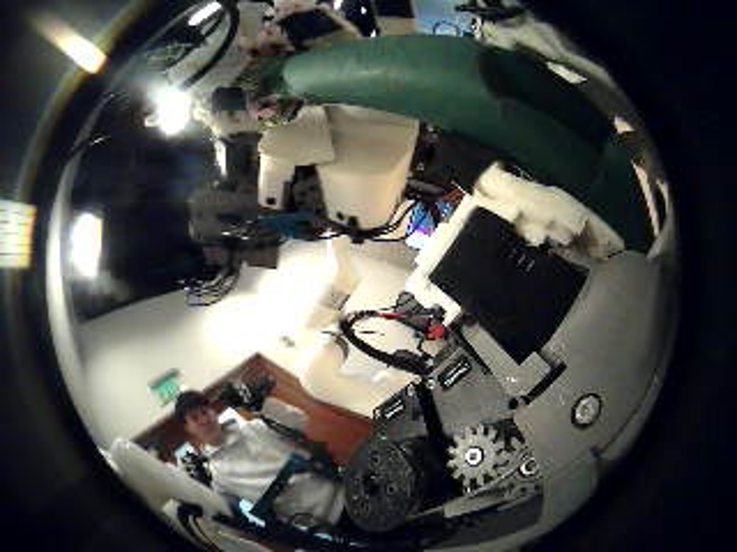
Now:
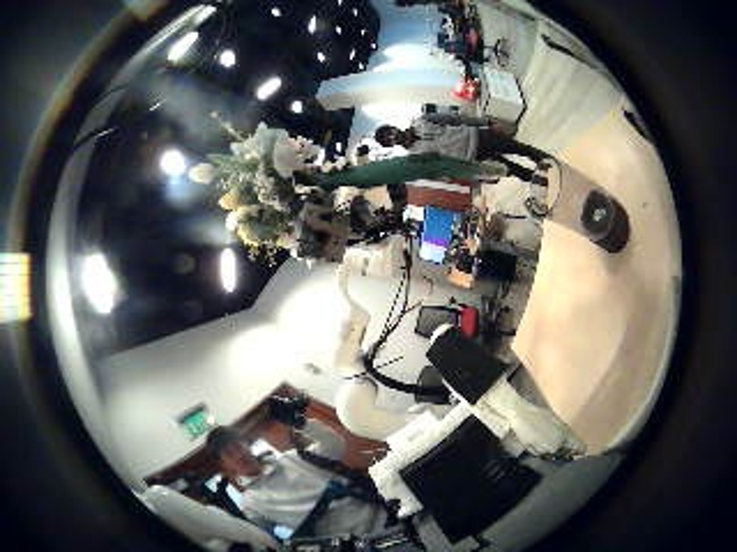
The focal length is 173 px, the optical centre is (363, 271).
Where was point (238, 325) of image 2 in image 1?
[218, 293]
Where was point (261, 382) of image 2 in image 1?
[234, 353]
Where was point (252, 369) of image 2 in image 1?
[227, 337]
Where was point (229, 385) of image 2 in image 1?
[203, 351]
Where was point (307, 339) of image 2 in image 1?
[286, 312]
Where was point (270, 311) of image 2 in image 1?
[252, 281]
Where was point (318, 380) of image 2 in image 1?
[290, 353]
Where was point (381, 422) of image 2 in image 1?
[344, 389]
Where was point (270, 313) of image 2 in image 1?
[252, 283]
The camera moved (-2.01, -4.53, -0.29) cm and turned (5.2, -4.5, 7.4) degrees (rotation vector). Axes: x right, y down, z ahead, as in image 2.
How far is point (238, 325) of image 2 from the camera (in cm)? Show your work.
In image 1: (218, 293)
Lens distortion: too large to triangulate
Depth by eye ≈ 217.5 cm
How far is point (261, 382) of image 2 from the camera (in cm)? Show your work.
In image 1: (234, 353)
Lens distortion: too large to triangulate
Depth by eye ≈ 143.1 cm
